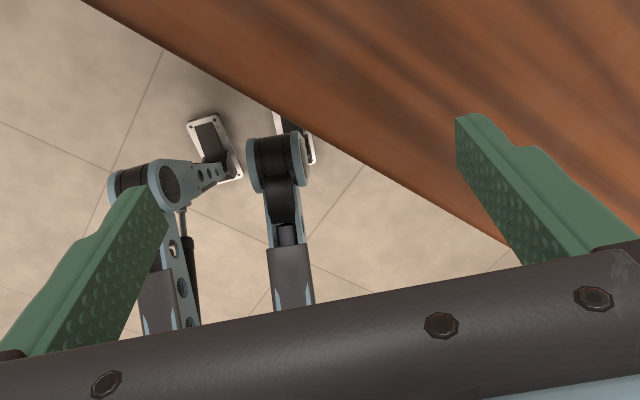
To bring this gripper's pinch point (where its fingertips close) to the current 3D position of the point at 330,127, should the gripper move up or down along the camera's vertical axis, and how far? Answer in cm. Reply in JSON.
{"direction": "up", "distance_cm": 4.9}

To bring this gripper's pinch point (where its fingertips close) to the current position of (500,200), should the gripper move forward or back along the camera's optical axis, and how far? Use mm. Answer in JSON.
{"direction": "back", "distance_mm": 41}

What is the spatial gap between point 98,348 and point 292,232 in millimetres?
596

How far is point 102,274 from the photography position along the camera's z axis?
114mm

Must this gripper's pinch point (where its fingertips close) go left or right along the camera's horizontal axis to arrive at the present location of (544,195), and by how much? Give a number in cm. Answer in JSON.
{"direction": "right", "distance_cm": 5.8}

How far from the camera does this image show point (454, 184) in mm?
367

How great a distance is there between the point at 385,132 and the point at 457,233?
108.2 centimetres

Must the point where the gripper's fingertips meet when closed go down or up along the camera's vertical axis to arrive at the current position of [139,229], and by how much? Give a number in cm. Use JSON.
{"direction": "down", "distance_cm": 1.9}

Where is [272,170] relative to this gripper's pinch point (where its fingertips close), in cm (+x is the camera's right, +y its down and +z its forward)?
(-6.9, -3.7, 50.2)

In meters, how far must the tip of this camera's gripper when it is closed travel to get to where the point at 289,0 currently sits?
0.18

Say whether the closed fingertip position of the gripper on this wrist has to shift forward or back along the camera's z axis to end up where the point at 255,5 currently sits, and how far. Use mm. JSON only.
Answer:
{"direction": "forward", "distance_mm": 132}

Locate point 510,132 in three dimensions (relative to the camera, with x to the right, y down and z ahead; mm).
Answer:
(157, -56, 343)

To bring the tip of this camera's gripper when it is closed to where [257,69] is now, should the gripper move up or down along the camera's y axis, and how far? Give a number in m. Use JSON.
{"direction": "up", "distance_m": 0.087}

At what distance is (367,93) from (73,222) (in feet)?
4.01

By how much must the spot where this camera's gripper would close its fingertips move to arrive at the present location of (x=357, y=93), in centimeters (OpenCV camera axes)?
(3.5, -7.3, 16.8)

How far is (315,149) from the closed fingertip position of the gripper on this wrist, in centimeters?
101.2

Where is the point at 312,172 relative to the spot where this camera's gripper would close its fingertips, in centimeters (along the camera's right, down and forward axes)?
(-1.5, -7.0, 104.2)

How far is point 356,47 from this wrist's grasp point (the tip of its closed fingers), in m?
0.18

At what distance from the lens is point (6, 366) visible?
70 mm

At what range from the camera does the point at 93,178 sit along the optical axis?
1.18 meters
